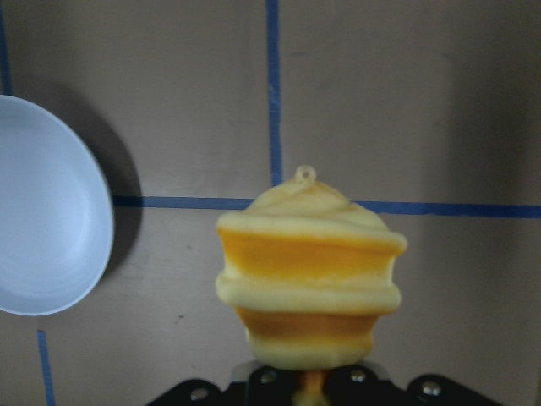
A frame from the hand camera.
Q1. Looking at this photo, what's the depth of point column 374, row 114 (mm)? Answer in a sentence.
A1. Along the camera's viewing axis, point column 374, row 114 is 302 millimeters out.

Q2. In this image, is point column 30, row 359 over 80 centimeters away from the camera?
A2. no

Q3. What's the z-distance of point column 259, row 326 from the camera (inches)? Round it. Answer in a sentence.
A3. Point column 259, row 326 is at a depth of 4 inches.

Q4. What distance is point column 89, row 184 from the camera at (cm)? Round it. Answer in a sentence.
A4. Point column 89, row 184 appears at a camera distance of 35 centimeters.

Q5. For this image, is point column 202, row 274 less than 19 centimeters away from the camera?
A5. no

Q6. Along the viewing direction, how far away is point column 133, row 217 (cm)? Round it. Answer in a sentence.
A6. The range from the camera to point column 133, row 217 is 35 centimeters.

